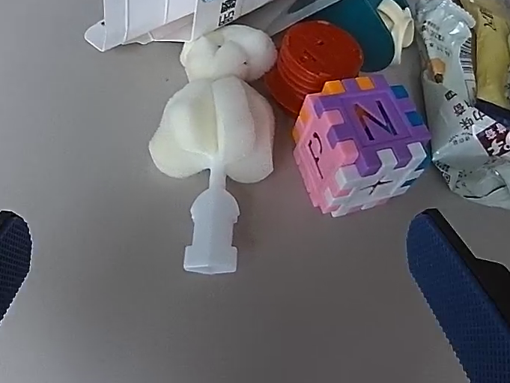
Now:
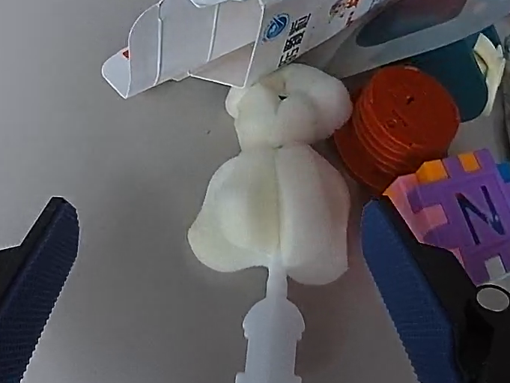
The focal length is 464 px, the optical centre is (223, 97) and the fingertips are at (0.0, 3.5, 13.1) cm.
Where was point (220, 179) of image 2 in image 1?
[172, 101]
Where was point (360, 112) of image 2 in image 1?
[281, 55]
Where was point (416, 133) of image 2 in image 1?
[324, 66]
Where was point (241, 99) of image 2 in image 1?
[189, 49]
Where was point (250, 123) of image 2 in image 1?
[194, 63]
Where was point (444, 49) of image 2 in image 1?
[344, 3]
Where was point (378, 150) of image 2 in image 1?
[294, 80]
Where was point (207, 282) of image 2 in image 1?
[164, 187]
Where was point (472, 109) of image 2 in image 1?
[377, 53]
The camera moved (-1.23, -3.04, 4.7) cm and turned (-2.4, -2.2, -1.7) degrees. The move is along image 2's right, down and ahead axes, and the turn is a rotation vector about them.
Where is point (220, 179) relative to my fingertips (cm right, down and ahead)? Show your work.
Match in image 1: (172, 101)
Lens distortion: small
With the camera's turn undone = (172, 101) rotated by (2.4, 2.2, 1.7) degrees = (190, 80)
Disparity in y = 80 - 179 = -99 px
Pixels from centre = 80 - 97 = -17 px
Depth = (focal length * move down - pixels from centre * move ahead) / disparity = (464 * (-3.04) - (-17) * 4.7) / (-99) = (-1410.56 - (-79.9)) / (-99) = -1330.66 / (-99) = 13.4 cm
Right of the camera = (x - centre x) * depth / focal length = (220 - 223) * 13.4 / 464 = -0.1 cm
Down from the camera = (y - centre y) * depth / focal length = (179 - 97) * 13.4 / 464 = 2.4 cm
Offset = (right, down, depth) - fingertips = (-0.1, 2.4, 13.4) - (0.0, 3.5, 13.1) = (-0.1, -1.1, 0.3) cm
Would closing now pinch that exact spot? maybe
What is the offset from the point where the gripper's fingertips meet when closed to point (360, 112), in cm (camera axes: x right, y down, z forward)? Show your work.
Match in image 1: (281, 55)
Lens distortion: small
With the camera's turn undone = (281, 55) rotated by (2.4, 2.2, 1.7) degrees = (301, 37)
Disparity in y = 37 - 112 = -75 px
Pixels from centre = 37 - 97 = -60 px
Depth = (focal length * move down - pixels from centre * move ahead) / disparity = (464 * (-3.04) - (-60) * 4.7) / (-75) = (-1410.56 - (-282)) / (-75) = -1128.56 / (-75) = 15.0 cm
Right of the camera = (x - centre x) * depth / focal length = (360 - 223) * 15.0 / 464 = 4.4 cm
Down from the camera = (y - centre y) * depth / focal length = (112 - 97) * 15.0 / 464 = 0.5 cm
Offset = (right, down, depth) - fingertips = (4.4, 0.5, 15.0) - (0.0, 3.5, 13.1) = (4.4, -3.0, 1.9) cm
Would closing now pinch that exact spot? no
